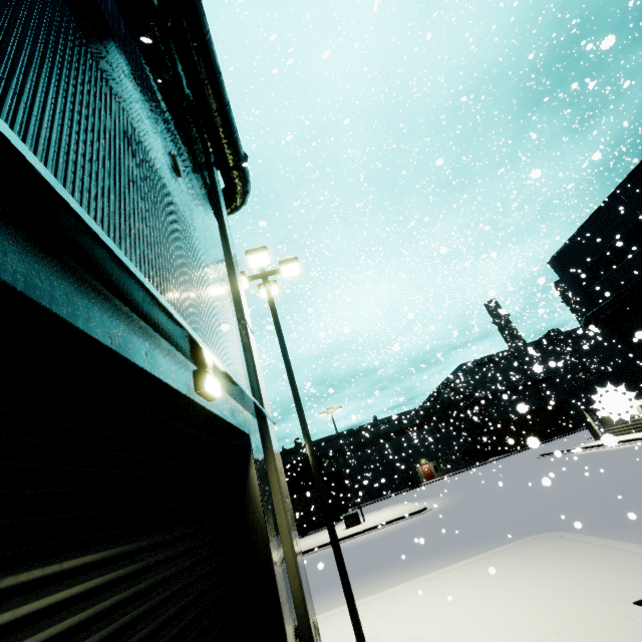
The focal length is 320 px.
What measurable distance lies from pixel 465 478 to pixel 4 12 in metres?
45.2

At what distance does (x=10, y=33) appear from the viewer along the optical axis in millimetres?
2148

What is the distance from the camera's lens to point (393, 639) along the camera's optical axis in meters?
6.89

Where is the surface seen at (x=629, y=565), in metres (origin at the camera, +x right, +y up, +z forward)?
(6.40, -5.07, 6.66)

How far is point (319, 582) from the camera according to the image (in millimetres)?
14570

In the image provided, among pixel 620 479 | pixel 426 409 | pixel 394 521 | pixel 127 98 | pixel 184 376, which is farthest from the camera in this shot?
pixel 426 409

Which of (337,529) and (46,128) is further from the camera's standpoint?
(337,529)

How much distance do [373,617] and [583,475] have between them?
54.3ft

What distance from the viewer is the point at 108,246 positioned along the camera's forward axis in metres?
2.11

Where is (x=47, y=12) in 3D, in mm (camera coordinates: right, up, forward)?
(-2347, 2648, 2756)

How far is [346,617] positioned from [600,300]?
27.5 metres

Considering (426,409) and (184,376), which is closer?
(184,376)

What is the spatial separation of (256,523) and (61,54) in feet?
20.5

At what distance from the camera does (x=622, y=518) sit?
1009 cm

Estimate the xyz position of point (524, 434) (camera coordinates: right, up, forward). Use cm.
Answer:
(3334, -1869, 5269)

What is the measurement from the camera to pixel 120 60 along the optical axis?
451 centimetres

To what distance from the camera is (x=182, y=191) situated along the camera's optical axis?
19.9ft

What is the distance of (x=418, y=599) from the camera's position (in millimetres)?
8461

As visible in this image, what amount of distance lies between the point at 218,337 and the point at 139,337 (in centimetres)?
288

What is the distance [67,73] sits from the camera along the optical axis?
9.20 feet

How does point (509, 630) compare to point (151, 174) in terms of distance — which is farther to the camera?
point (509, 630)

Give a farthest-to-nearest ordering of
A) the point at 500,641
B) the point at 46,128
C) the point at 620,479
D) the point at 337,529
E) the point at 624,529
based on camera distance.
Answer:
the point at 337,529 → the point at 620,479 → the point at 624,529 → the point at 500,641 → the point at 46,128

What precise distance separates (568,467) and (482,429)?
40112 millimetres
